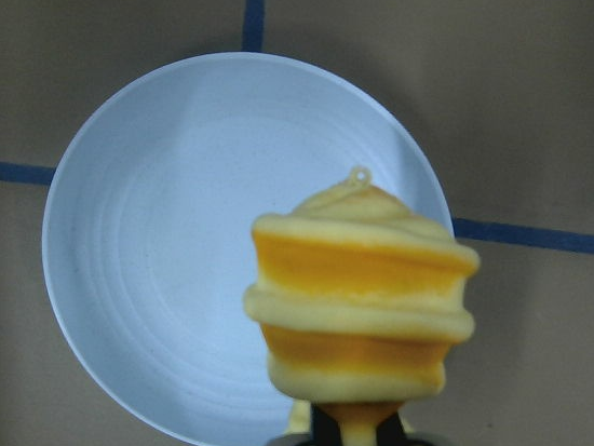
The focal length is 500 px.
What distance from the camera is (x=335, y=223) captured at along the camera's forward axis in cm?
13.0

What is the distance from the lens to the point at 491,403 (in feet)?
0.893

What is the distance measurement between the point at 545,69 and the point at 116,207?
0.224 metres

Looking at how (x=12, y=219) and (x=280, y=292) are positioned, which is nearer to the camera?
(x=280, y=292)

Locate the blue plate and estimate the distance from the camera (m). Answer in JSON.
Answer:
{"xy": [170, 276], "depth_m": 0.272}

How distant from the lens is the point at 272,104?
0.801ft

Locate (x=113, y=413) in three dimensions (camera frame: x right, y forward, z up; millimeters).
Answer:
(-107, 295, -111)

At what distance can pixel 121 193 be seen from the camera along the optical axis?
0.858 ft

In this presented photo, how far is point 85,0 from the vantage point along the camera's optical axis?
252 mm

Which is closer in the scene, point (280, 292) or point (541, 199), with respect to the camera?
point (280, 292)

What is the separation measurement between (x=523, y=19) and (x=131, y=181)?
20.7 cm

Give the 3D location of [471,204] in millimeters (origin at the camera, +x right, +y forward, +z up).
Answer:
(89, 253, 9)

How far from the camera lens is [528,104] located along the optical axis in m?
0.241

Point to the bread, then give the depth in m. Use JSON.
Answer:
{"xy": [359, 296], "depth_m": 0.130}

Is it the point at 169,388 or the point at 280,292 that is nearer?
the point at 280,292

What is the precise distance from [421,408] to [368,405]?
0.163 m

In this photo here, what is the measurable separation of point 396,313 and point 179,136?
16.4 centimetres

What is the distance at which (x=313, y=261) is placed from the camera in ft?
0.425

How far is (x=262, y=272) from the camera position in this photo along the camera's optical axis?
13.6cm
